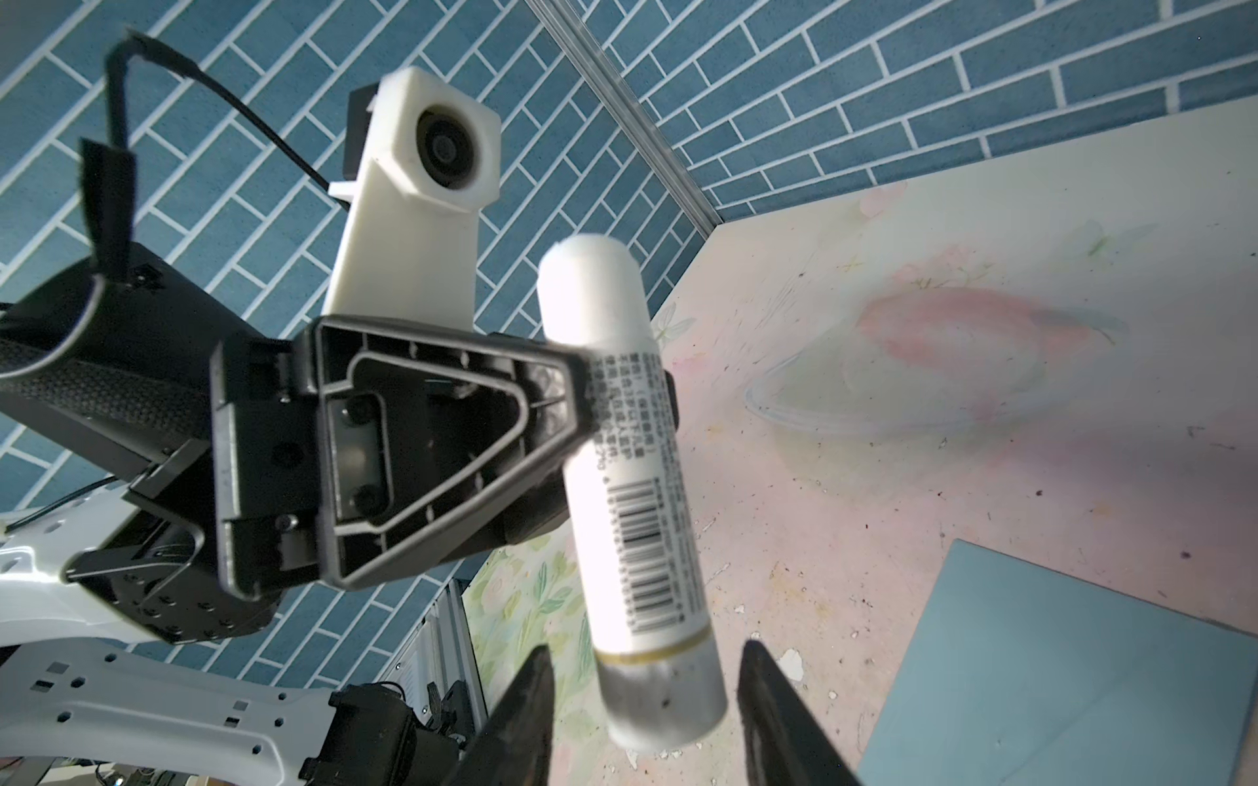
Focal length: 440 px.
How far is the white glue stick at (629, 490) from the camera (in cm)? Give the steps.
True span ~ 2.3 cm
Edge pixels: (568, 502), (681, 480)
Span in the image = sqrt((681 - 568)**2 + (502 - 480)**2) = 115 px
Depth = focal length * true span / span in the image = 440 * 2.3 / 115 = 8.8 cm
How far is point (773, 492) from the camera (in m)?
0.38
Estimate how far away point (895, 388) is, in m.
0.35
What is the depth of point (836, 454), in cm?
35.7
